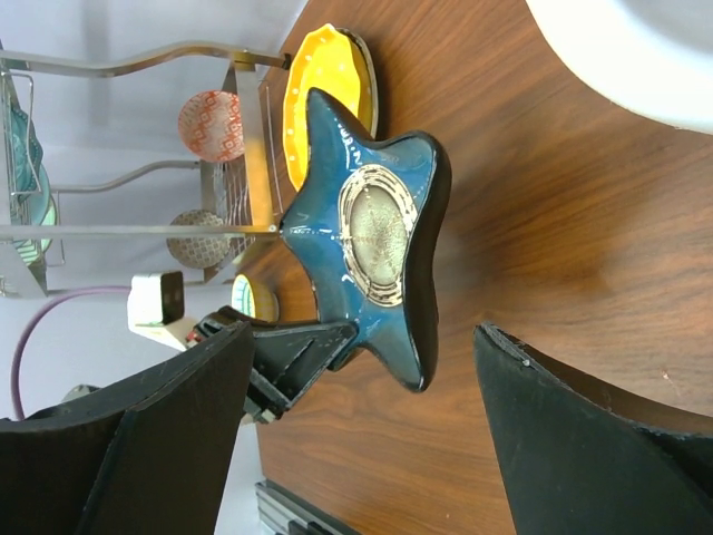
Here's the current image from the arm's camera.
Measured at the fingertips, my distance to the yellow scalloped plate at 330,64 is 43 centimeters.
